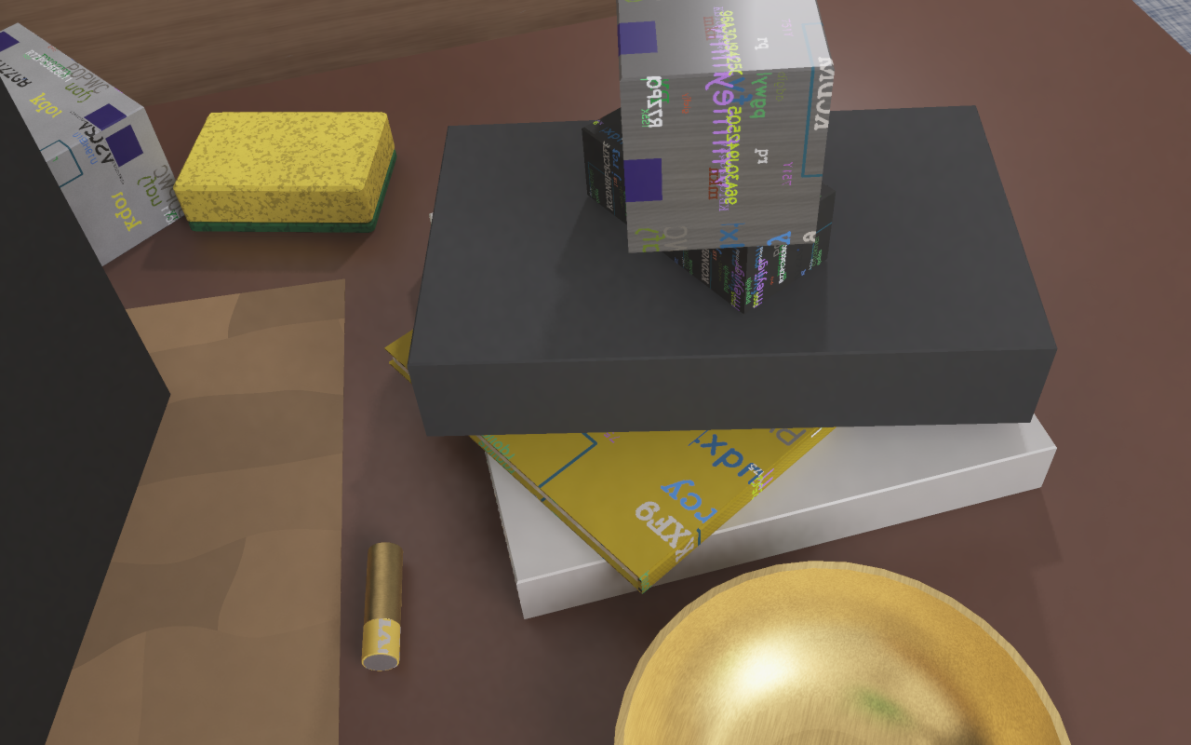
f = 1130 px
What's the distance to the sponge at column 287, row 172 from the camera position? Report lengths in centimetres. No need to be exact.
Roughly 59 centimetres

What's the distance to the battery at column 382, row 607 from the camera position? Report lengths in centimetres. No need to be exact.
Roughly 44 centimetres

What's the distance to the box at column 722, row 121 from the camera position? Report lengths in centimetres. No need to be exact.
Roughly 36 centimetres

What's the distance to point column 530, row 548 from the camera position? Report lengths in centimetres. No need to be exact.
Roughly 44 centimetres

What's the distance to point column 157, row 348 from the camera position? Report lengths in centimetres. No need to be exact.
Roughly 56 centimetres

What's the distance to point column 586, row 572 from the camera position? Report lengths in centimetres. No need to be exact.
Roughly 43 centimetres

